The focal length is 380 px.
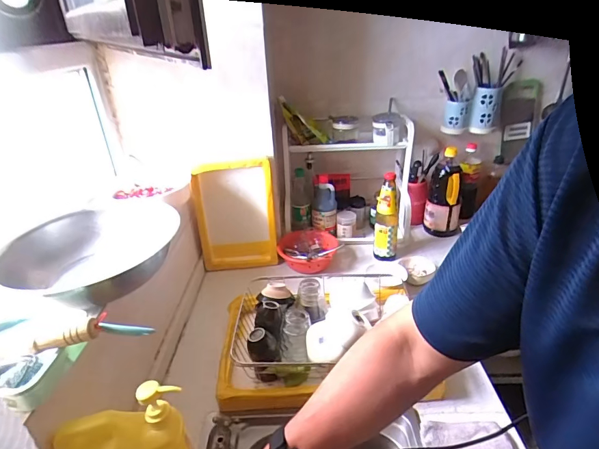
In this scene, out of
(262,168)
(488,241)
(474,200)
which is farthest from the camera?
(474,200)

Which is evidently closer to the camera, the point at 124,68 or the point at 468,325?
the point at 468,325

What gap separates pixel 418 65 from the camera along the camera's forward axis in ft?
3.951

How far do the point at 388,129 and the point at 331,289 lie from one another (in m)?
0.539

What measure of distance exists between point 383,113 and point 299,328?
0.807 metres

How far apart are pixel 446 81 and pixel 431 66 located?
0.302 ft

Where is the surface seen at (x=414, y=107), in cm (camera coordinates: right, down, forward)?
(38.2, -38.7, 125.7)

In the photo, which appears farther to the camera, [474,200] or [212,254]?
[474,200]

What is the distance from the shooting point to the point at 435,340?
36.9 centimetres

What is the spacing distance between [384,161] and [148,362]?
3.296 ft

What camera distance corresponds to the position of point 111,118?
1034mm

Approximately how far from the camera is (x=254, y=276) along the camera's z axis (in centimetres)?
122.7

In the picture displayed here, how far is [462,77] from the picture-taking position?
1.216m

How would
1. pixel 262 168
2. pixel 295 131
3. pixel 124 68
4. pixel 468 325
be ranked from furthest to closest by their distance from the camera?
1. pixel 295 131
2. pixel 262 168
3. pixel 124 68
4. pixel 468 325

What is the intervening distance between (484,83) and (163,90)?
96.1 centimetres

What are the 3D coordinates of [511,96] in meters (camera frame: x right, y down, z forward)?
(0.699, -0.420, 1.247)

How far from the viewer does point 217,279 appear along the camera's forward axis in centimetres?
119.0

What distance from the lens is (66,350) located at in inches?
19.84

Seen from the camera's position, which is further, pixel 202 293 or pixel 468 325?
pixel 202 293

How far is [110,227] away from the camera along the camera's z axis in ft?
2.666

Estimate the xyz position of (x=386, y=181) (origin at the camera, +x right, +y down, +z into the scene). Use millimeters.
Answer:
(251, -123, 1089)

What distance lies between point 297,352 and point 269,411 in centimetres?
12.4

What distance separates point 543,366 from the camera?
0.969 feet
